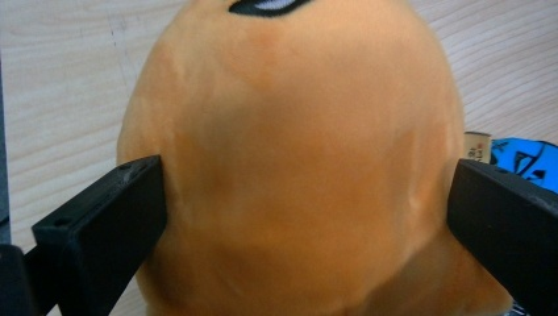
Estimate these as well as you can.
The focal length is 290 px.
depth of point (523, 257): 64 millimeters.
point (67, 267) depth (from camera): 53 millimeters.
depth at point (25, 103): 186 millimeters.
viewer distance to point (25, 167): 171 millimeters.
